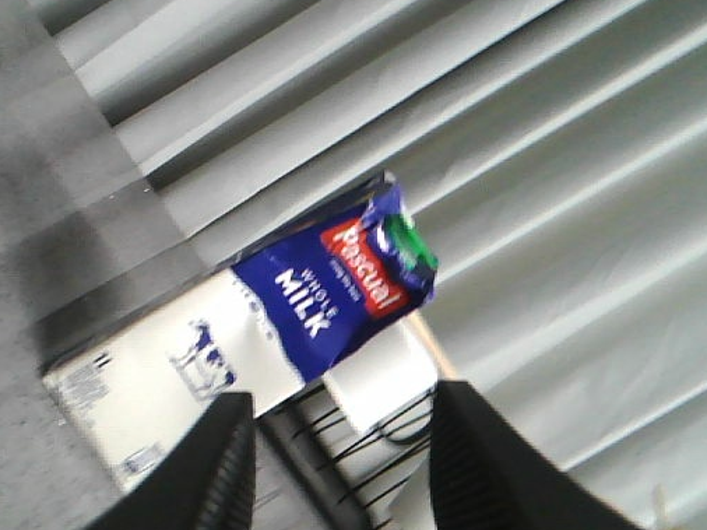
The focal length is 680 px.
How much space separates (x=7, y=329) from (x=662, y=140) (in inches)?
28.66

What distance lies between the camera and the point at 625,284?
82.7 centimetres

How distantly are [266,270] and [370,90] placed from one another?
45.9 centimetres

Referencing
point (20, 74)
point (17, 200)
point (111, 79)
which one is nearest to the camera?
point (17, 200)

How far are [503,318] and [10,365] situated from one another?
62.3 centimetres

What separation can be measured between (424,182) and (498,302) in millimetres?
175

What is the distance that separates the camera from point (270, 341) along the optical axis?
34.0cm

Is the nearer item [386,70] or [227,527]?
[227,527]

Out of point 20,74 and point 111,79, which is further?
point 111,79

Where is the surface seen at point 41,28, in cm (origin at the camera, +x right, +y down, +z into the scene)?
(-31.6, -23.9, 70.0)

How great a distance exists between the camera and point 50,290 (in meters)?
0.40

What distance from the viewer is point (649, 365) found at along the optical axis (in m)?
0.88

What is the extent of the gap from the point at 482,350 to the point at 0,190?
0.58m

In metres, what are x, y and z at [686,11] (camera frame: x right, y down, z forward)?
(0.381, -0.289, 0.787)

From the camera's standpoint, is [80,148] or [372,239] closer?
[372,239]

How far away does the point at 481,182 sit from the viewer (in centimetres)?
82.0

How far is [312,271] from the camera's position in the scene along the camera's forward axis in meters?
0.34

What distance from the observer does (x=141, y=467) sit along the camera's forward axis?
342mm

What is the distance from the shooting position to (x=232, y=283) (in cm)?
33.2

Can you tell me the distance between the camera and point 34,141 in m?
0.51

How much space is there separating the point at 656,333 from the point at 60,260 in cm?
72.5

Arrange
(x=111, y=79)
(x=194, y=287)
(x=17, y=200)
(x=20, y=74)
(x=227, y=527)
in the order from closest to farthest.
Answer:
1. (x=227, y=527)
2. (x=194, y=287)
3. (x=17, y=200)
4. (x=20, y=74)
5. (x=111, y=79)

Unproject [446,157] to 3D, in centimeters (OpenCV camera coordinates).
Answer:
(11.0, -12.7, 81.0)
